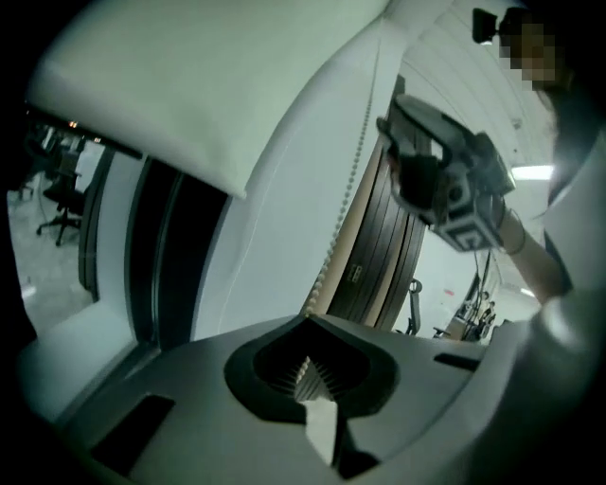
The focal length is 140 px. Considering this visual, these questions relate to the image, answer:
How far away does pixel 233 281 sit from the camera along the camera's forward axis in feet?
1.044

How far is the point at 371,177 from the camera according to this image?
0.397 m

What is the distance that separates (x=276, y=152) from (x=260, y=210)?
0.132 metres

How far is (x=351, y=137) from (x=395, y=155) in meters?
0.233

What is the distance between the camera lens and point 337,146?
0.304 meters

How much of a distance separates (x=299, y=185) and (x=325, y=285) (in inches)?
11.10

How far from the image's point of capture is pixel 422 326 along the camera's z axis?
191.1 cm

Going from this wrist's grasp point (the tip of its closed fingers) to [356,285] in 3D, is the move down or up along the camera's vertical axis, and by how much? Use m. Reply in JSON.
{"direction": "down", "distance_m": 0.093}

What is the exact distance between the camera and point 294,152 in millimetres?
285

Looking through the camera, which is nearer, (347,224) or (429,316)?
(347,224)

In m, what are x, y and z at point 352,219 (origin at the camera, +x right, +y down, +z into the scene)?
(0.141, -0.070, 0.394)

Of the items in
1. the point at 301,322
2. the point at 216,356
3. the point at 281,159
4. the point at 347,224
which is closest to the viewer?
the point at 216,356

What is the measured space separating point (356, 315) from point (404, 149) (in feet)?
1.834

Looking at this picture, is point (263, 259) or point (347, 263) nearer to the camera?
point (263, 259)

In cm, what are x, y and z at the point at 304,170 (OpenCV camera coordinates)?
(0.2, -16.5, 29.9)

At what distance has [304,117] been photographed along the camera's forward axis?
0.272 metres

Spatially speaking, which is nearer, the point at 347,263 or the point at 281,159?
the point at 281,159

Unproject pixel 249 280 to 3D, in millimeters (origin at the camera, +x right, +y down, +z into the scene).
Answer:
(-131, 91, 326)

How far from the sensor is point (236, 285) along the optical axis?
322 millimetres

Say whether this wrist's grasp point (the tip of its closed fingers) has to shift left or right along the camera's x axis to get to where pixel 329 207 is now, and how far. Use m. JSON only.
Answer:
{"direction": "right", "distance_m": 0.056}

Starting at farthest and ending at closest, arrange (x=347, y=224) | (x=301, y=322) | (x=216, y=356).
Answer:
(x=347, y=224), (x=301, y=322), (x=216, y=356)

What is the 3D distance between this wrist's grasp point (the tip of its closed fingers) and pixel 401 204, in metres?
0.152

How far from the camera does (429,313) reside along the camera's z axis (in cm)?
189.7

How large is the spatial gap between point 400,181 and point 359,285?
0.410 metres

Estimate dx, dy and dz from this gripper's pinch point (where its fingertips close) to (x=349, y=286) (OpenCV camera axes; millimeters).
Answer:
(146, 91, 342)

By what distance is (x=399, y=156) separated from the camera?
5.37 inches

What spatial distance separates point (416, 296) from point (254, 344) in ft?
6.191
